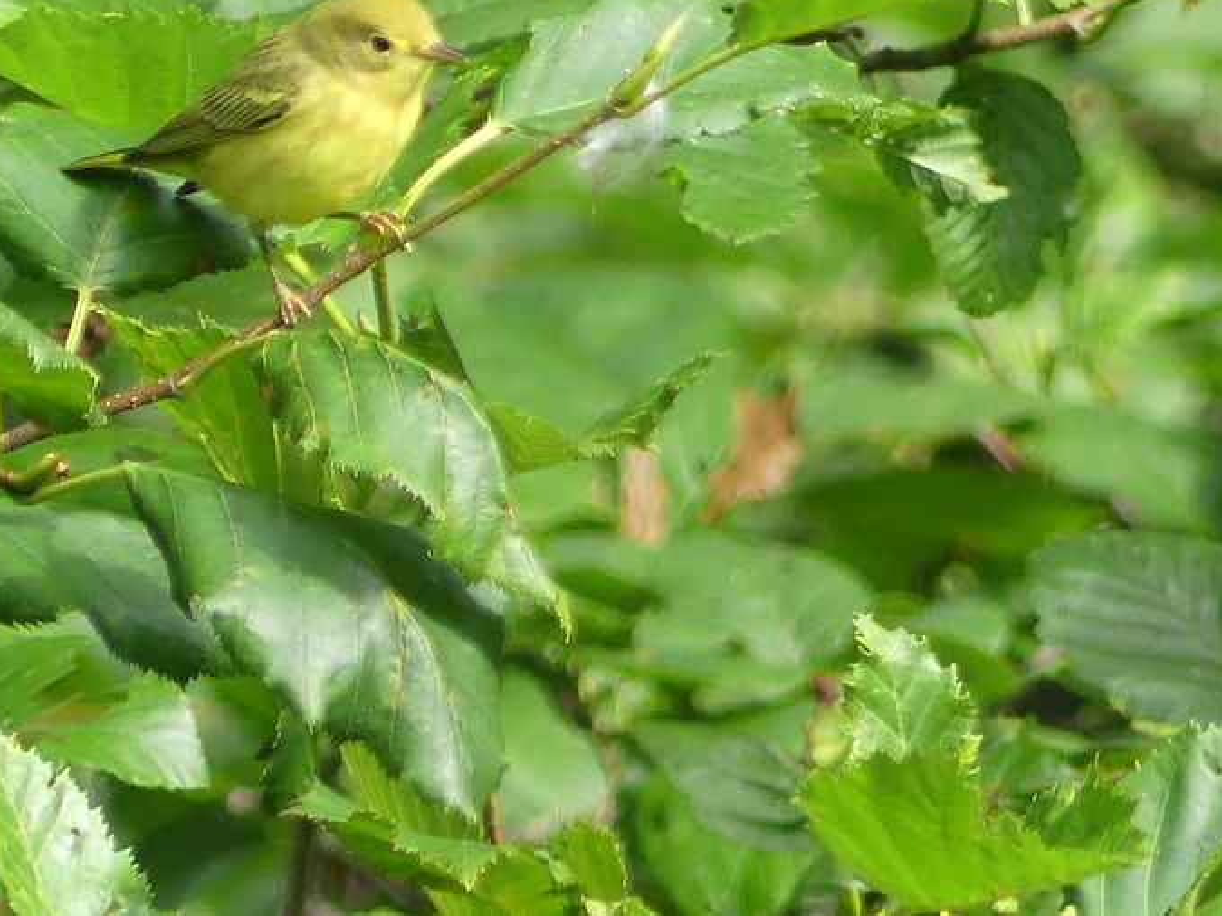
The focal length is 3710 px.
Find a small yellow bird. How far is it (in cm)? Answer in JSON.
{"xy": [305, 114], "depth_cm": 98.6}
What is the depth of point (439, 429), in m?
0.740
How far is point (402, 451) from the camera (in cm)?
73.3
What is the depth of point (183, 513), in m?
0.752
